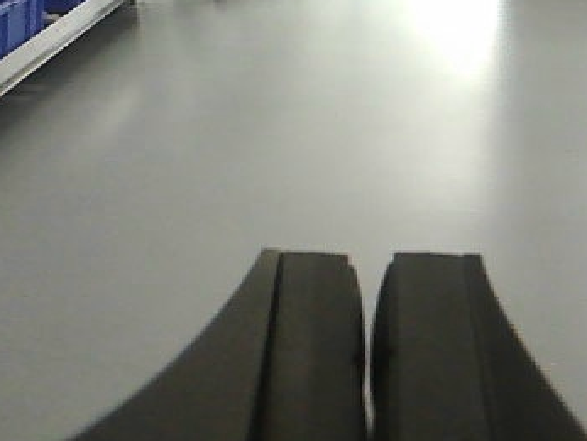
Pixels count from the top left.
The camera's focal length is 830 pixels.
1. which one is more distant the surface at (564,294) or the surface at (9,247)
the surface at (9,247)
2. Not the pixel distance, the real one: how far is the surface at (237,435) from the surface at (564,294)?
about 1.6 meters
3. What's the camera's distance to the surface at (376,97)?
about 2.4 meters
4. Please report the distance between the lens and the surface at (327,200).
about 2.0 meters
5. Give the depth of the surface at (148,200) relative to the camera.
about 2.0 meters
